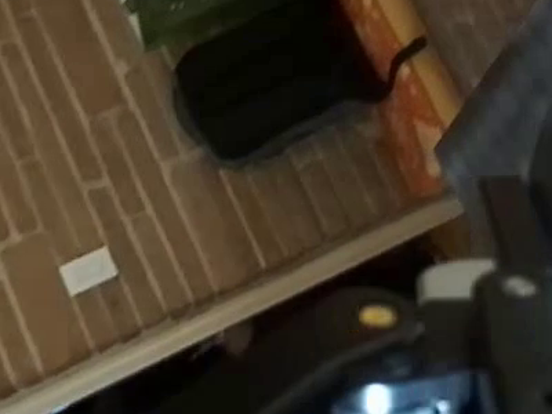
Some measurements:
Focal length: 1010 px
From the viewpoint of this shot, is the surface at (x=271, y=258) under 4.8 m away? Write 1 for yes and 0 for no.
1

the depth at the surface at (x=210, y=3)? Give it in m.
about 2.49 m

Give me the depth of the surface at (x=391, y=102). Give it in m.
about 2.56 m

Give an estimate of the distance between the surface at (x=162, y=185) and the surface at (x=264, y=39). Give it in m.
about 0.47 m

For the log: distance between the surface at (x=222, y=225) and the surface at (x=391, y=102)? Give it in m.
about 0.55 m

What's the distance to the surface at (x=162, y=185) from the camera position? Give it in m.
about 2.68 m

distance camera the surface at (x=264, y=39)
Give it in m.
about 2.53 m

